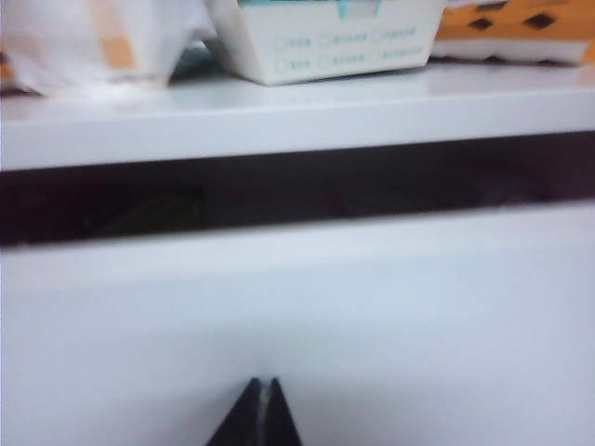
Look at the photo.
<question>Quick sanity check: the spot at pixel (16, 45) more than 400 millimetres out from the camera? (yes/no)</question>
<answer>No.</answer>
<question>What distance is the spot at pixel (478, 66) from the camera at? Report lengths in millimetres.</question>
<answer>Around 276 millimetres.</answer>
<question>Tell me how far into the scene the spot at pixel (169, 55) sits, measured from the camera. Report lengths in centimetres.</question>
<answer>Roughly 22.9 centimetres.</answer>
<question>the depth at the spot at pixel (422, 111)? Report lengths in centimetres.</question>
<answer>Roughly 16.9 centimetres.</answer>
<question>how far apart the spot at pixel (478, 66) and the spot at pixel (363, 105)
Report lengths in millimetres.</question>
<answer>Roughly 153 millimetres.</answer>
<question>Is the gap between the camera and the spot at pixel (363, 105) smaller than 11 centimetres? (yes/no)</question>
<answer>No.</answer>
